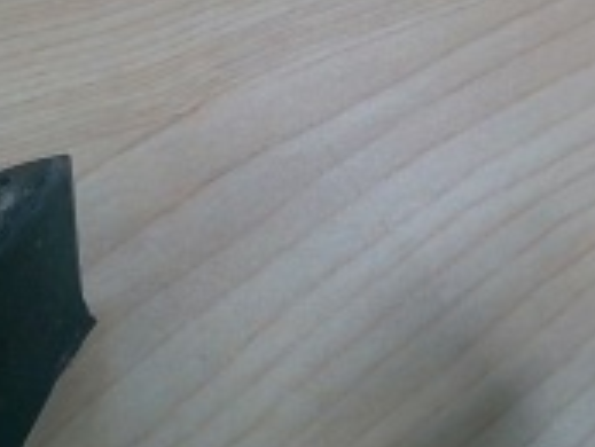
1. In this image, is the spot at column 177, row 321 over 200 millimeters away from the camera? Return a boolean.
False
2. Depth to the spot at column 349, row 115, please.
Around 137 millimeters.
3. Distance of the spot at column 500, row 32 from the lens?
Around 154 millimeters.
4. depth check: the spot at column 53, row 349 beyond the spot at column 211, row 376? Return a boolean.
False
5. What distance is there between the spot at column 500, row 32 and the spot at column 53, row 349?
Around 112 millimeters.
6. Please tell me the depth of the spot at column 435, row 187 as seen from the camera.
Around 132 millimeters.
